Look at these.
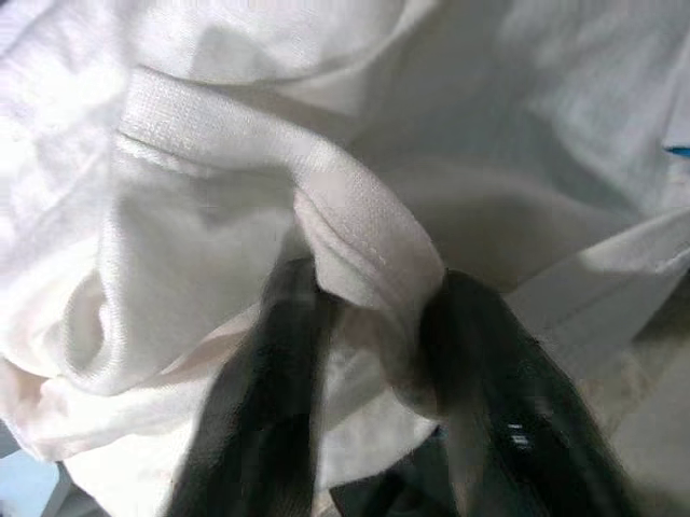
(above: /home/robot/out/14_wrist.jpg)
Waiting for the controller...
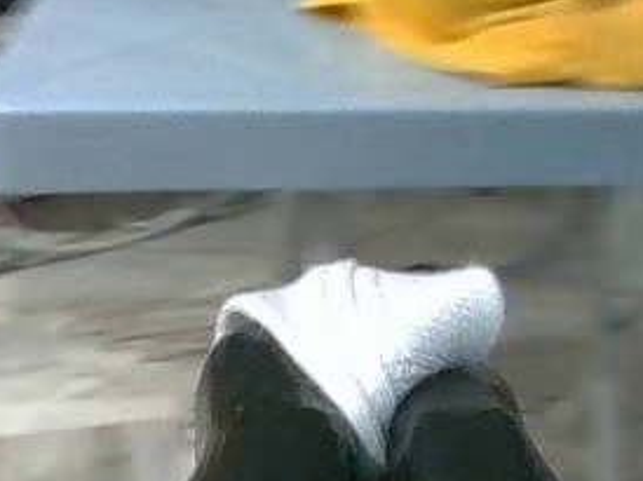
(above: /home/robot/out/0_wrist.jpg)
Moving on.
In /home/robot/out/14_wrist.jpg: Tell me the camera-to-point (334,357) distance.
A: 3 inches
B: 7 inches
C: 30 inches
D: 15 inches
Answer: A
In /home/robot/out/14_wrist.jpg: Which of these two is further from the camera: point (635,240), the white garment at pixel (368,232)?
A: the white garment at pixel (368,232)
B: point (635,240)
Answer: B
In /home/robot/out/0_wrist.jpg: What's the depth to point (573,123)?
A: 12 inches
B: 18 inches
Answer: B
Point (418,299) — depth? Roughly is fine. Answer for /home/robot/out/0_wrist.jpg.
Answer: 4 inches
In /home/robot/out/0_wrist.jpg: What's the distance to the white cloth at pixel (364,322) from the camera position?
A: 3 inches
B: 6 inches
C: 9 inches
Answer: A
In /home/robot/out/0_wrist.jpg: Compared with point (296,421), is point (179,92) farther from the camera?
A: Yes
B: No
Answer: A
